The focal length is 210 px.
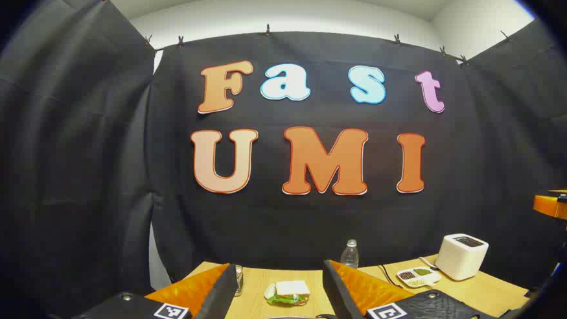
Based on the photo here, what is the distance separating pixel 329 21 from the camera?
97.3 centimetres

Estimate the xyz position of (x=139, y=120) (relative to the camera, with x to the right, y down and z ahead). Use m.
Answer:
(-0.731, -0.228, 0.854)

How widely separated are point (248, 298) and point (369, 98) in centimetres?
102.5

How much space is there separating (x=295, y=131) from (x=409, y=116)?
1.820 feet

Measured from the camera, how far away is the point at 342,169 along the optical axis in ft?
2.765

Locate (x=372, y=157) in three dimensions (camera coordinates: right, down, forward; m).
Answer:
(0.383, -0.009, 0.829)

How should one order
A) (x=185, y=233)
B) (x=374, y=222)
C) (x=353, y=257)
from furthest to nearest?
(x=185, y=233)
(x=374, y=222)
(x=353, y=257)

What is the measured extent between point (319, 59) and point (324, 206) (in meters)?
0.787

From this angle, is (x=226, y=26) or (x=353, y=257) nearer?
(x=353, y=257)

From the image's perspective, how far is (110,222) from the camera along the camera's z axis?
1.977 feet

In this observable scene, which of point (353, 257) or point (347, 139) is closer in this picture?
point (353, 257)

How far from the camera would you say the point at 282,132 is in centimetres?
88.6

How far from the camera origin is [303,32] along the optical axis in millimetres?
926

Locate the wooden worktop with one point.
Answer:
(486, 291)

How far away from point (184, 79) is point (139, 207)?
0.782 metres

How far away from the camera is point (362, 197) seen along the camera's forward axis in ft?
2.705

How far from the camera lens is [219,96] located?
0.926m

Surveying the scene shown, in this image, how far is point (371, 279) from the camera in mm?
98
